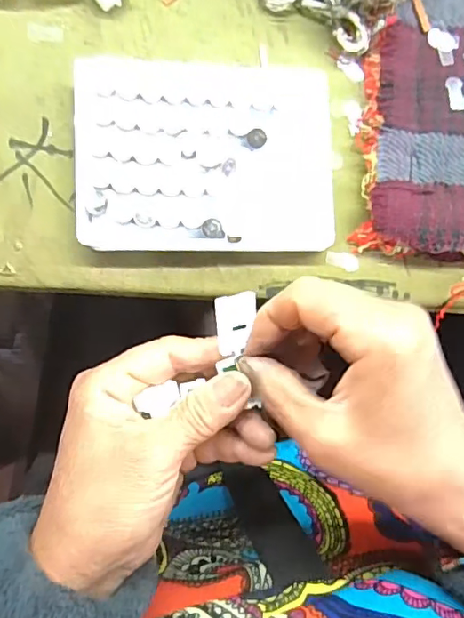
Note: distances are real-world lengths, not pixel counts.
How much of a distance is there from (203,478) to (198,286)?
19.6 centimetres

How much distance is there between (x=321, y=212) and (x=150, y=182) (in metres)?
0.09

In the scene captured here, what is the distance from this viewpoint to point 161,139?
0.27 m

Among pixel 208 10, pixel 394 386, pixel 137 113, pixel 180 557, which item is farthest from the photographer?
pixel 180 557

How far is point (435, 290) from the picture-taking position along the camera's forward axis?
29.9 cm

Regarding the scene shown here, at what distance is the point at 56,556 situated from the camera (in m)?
0.22

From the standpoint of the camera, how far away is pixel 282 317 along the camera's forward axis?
22.5 centimetres

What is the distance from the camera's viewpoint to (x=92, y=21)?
0.953ft

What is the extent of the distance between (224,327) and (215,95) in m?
0.12

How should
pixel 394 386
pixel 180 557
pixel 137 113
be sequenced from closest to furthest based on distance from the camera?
pixel 394 386 < pixel 137 113 < pixel 180 557

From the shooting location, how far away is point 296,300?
0.22m

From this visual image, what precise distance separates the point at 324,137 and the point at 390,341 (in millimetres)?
136

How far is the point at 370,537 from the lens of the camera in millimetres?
333

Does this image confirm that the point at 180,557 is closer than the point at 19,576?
No

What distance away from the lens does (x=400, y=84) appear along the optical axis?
29.7cm

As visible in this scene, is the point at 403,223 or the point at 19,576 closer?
the point at 19,576

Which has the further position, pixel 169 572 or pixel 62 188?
pixel 169 572

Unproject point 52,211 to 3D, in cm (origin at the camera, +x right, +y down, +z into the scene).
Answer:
(-9.2, -5.0, 27.8)

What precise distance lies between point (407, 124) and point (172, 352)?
0.18m

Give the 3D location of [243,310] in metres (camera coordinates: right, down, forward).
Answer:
(0.005, 0.001, 0.248)

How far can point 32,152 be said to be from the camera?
28.0 cm

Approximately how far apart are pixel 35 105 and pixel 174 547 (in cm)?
27.9

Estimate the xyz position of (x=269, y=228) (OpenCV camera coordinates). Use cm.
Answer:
(2.0, -4.2, 27.7)
